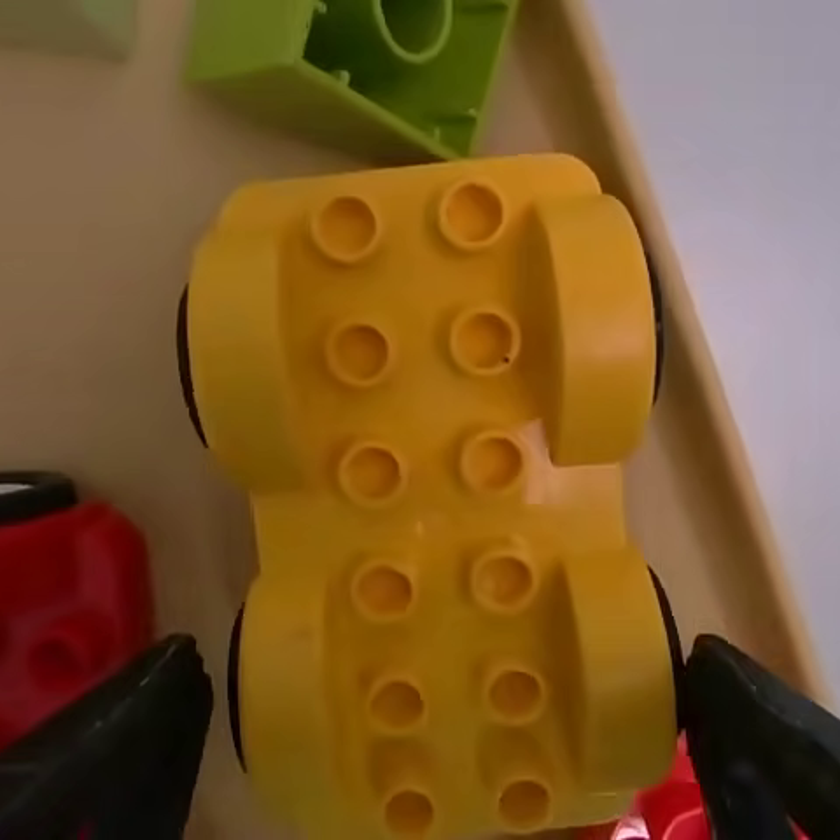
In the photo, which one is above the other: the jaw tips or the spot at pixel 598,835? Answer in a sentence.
In the photo, the jaw tips are above the spot at pixel 598,835.
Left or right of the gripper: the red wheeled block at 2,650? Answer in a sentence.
Horizontally, the red wheeled block at 2,650 is offset from the gripper to the left.
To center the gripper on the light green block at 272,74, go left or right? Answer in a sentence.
To bring the tool in line with the light green block at 272,74, nudge it left.
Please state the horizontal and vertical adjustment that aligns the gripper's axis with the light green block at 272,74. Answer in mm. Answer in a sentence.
Aligning the claw with the light green block at 272,74 in the gripper frame takes 21 millimeters left and 75 millimeters up.
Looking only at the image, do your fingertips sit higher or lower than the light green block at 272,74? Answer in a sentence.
The fingertips are lower in the image.
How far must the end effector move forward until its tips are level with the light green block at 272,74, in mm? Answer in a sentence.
Moving straight along its axis, the tool tip reaches the level of the light green block at 272,74 after 25 millimeters.
